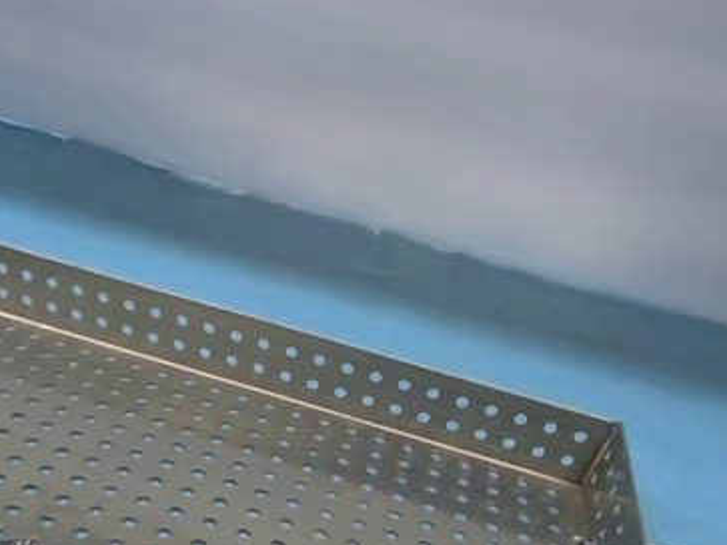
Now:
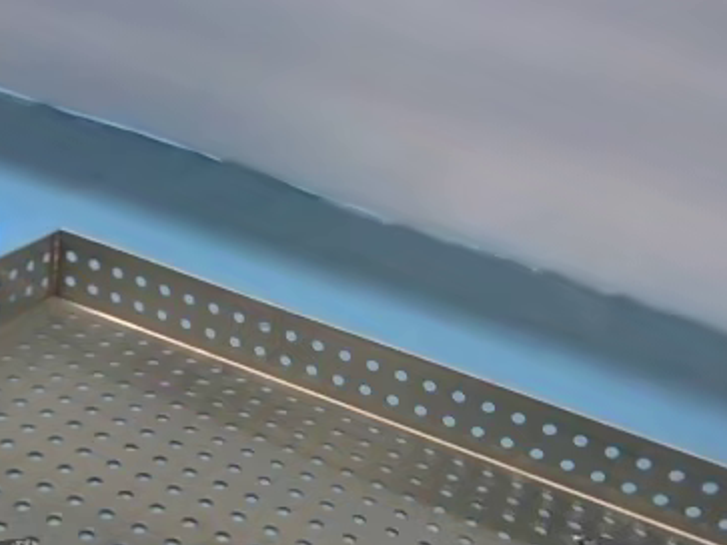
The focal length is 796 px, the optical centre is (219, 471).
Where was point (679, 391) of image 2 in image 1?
[506, 336]
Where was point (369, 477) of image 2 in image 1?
[210, 435]
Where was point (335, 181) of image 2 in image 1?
[181, 155]
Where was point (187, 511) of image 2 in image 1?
[28, 479]
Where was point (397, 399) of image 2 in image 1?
[236, 359]
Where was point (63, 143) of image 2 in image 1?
out of view
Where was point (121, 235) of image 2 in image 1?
out of view
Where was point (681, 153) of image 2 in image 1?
[495, 114]
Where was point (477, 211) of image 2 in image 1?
[318, 178]
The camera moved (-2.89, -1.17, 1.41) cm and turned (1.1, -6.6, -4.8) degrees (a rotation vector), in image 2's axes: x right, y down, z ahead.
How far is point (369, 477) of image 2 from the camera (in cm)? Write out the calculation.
In image 1: (210, 435)
Lens distortion: small
Corrected for the turn = (210, 435) rotated by (-1.1, 6.6, 4.8) degrees = (304, 453)
Disparity in x = 304 − 369 = -65 px
Pixels from centre = 304 − 219 = 85 px
Depth = (focal length × move right − pixels from centre × move ahead) / disparity = (796 × (-2.89) − 85 × 1.41) / (-65) = (-2300.44 − 119.85) / (-65) = -2420.29 / (-65) = 37.2 cm
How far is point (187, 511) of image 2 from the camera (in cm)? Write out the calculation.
In image 1: (28, 479)
Lens distortion: small
Corrected for the turn = (28, 479) rotated by (-1.1, 6.6, 4.8) degrees = (122, 482)
Disparity in x = 122 − 187 = -65 px
Pixels from centre = 122 − 219 = -97 px
Depth = (focal length × move right − pixels from centre × move ahead) / disparity = (796 × (-2.89) − (-97) × 1.41) / (-65) = (-2300.44 − (-136.77)) / (-65) = -2163.67 / (-65) = 33.3 cm
